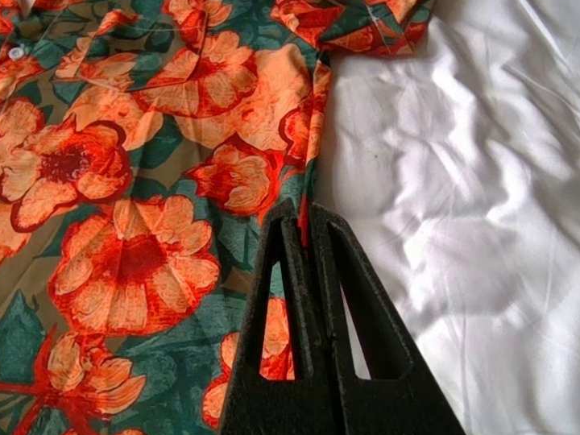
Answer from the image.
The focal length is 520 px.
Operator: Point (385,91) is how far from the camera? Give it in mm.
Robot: Somewhere near 399 millimeters.
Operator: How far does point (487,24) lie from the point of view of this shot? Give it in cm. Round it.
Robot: 44 centimeters or so.
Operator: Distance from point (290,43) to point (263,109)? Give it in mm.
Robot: roughly 60 millimeters
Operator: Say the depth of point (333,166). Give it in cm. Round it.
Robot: Approximately 36 centimeters.
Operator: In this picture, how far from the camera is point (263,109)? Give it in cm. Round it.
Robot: The camera is 40 centimeters from point (263,109).
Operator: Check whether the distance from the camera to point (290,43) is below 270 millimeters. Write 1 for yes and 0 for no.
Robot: 0
